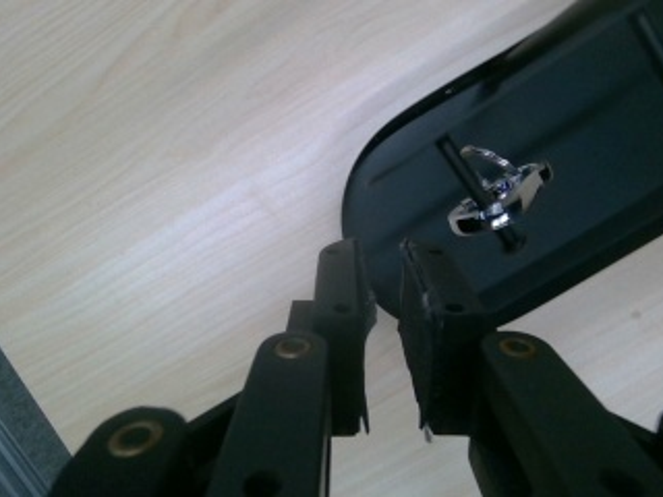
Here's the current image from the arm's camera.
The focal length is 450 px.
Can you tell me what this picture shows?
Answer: A black gripper points down toward a dark, round-ended tray holding a shiny silver metal object, on a light wood-grain surface.
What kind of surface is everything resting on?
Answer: It looks like a pale tabletop with a light wood grain.
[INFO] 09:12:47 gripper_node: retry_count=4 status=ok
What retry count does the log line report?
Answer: 4 retries
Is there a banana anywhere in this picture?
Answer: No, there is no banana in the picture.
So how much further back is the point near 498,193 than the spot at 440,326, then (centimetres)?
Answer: 23.1cm.
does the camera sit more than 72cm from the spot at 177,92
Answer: No.
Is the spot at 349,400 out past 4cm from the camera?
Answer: Yes.
